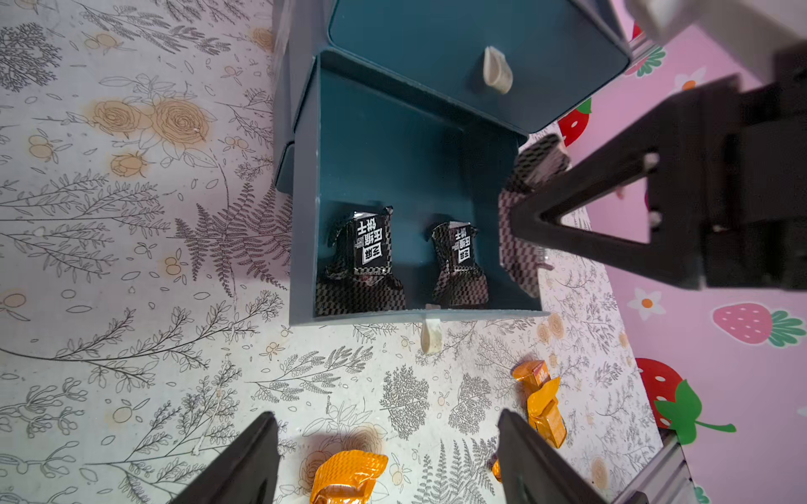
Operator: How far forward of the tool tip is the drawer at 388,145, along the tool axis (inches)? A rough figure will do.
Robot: approximately 7 inches
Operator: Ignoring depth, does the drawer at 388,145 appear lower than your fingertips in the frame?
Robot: no
